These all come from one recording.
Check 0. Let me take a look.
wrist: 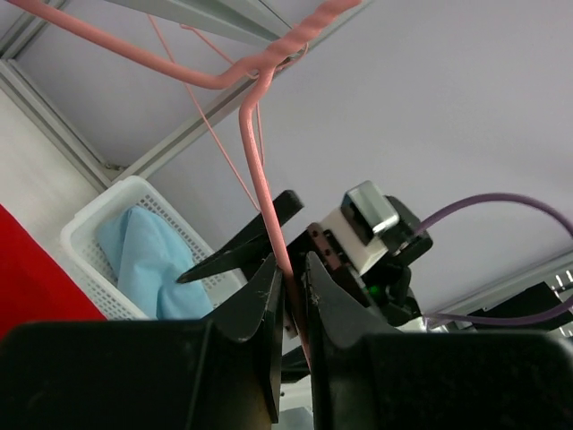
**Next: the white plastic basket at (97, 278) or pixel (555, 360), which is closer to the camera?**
Pixel (555, 360)

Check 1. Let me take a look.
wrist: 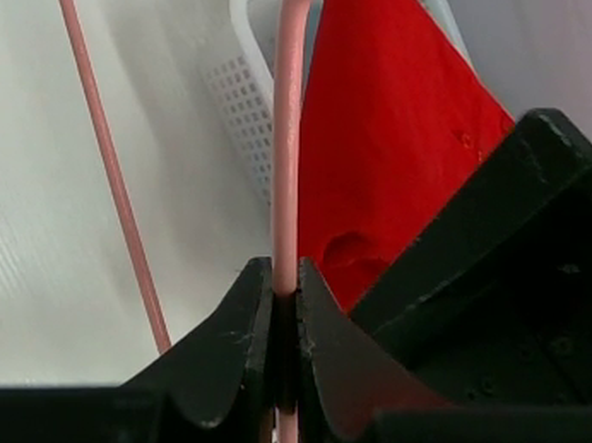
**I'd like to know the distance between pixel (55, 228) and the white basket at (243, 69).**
16.9 cm

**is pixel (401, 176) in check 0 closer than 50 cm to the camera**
No

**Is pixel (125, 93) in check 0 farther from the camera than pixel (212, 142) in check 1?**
Yes

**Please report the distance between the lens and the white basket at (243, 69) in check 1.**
46.6 cm

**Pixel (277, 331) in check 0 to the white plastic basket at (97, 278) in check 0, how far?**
47.2 cm

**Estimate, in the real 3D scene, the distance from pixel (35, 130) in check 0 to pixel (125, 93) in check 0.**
18.4 cm

